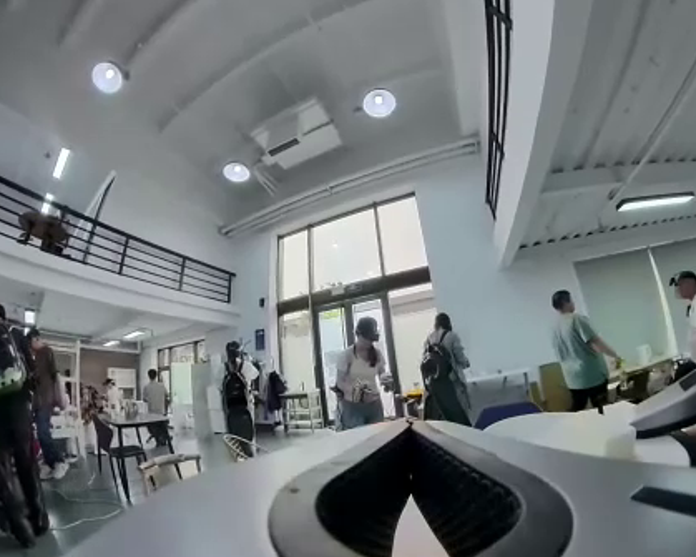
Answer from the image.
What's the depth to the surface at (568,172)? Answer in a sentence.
I'd estimate 1.67 meters.
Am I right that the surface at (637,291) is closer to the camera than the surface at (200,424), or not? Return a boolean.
true
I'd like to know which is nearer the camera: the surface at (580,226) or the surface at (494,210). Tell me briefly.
the surface at (580,226)
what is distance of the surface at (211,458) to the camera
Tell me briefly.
Maybe 3.06 meters.
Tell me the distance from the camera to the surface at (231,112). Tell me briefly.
Close to 4.17 meters.
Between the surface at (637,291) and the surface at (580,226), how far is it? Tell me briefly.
Estimated: 1.55 meters.
